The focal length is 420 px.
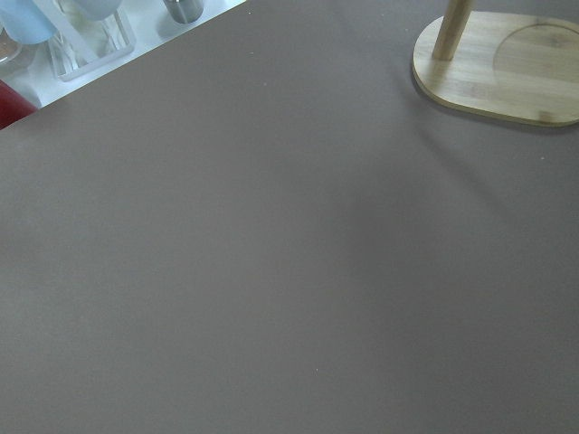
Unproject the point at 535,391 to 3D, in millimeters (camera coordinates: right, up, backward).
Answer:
(232, -164, -397)

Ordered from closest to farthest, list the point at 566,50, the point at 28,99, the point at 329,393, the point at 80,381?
1. the point at 329,393
2. the point at 80,381
3. the point at 566,50
4. the point at 28,99

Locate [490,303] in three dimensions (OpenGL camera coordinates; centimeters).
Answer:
(20.2, -8.4, -42.3)

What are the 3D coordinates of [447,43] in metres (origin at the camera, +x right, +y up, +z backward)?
(0.174, 0.195, -0.465)

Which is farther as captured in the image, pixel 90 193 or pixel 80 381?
pixel 90 193

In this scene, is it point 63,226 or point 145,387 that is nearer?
point 145,387

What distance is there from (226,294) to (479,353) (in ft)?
0.862

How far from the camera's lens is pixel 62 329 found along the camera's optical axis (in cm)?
46.7

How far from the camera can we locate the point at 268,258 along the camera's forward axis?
18.19 inches

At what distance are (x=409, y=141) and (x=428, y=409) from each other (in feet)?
0.925

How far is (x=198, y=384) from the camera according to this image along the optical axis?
435 mm

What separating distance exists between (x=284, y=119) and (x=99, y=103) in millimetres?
245

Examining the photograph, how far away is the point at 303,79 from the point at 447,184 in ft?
0.701

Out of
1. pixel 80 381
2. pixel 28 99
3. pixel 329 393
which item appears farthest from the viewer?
pixel 28 99

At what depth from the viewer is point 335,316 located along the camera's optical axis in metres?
0.438

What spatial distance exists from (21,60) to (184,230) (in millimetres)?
478

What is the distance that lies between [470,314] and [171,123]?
1.328ft

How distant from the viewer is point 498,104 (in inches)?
18.54

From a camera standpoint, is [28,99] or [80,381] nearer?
[80,381]

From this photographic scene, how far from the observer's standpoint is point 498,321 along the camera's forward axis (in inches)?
16.44

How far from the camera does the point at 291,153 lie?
1.616 feet

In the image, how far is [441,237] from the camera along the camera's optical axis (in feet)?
1.465

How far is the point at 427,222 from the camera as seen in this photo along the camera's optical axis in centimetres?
45.2
